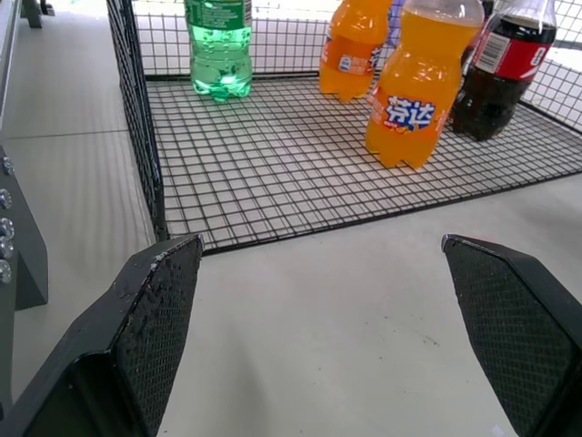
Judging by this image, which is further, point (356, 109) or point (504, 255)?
point (356, 109)

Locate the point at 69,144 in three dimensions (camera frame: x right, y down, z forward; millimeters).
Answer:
(-171, -58, 275)

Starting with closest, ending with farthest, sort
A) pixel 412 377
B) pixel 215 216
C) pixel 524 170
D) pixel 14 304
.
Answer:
pixel 14 304 < pixel 412 377 < pixel 215 216 < pixel 524 170

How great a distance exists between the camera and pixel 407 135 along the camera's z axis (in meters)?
0.284

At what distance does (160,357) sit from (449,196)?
0.269 m

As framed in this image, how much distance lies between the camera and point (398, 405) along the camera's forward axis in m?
0.154

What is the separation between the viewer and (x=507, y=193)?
30.4 cm

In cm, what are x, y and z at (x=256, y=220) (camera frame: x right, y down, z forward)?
(-2.2, 0.1, 23.4)

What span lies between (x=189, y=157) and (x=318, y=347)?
7.11 inches

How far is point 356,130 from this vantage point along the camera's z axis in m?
0.353

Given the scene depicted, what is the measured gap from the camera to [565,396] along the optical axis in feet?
0.197

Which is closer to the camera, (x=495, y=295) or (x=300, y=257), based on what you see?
(x=495, y=295)

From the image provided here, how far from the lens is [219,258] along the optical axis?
0.206 m

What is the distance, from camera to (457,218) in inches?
10.47

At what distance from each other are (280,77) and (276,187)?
0.708ft

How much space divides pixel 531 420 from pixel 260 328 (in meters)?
0.125

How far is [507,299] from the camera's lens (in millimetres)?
73

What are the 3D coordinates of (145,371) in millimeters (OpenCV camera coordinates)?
(-27, 28, 65)

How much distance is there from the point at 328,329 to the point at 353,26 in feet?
0.976

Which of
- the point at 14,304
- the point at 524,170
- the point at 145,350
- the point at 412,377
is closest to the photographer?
the point at 145,350

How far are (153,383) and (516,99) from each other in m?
0.393

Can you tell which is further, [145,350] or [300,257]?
[300,257]

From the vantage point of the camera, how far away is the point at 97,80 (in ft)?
1.183
